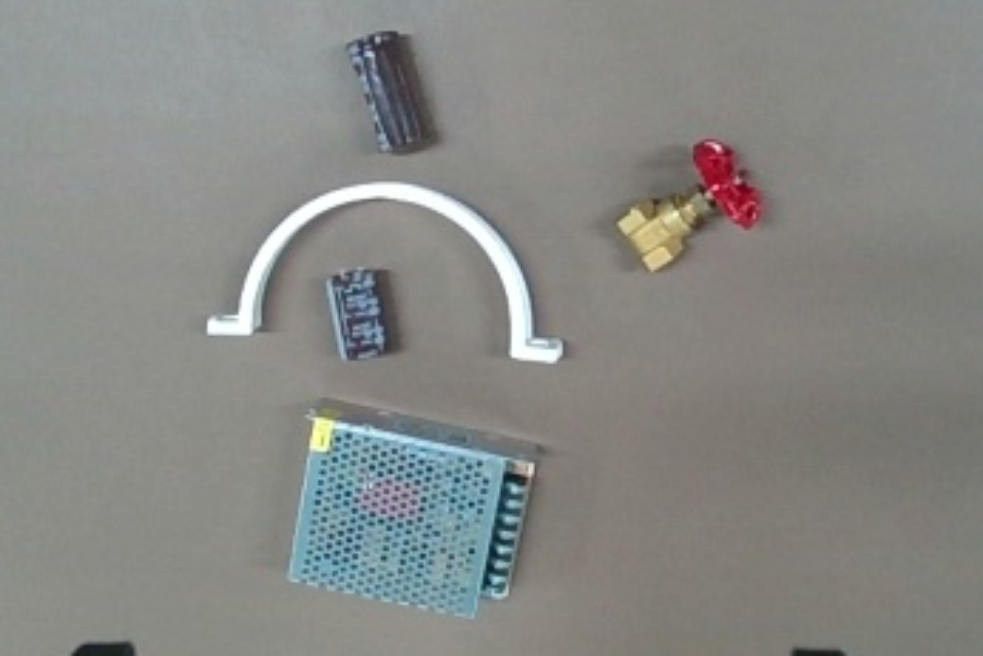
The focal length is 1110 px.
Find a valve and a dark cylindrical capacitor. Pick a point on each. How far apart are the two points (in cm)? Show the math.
Valve: pixel (657, 225), depth ≈ 59.5 cm
Dark cylindrical capacitor: pixel (382, 55), depth ≈ 59.1 cm
Offset in the image plane ≈ 17.4 cm
Depth offset = 59.5 − 59.1 = 0.4 cm
Distance = √(offset in the image plane² + depth offset²) = √(17.4² + 0.4²) = 17.4 cm
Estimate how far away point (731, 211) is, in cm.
57.7
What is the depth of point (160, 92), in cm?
62.2
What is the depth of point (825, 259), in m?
0.617
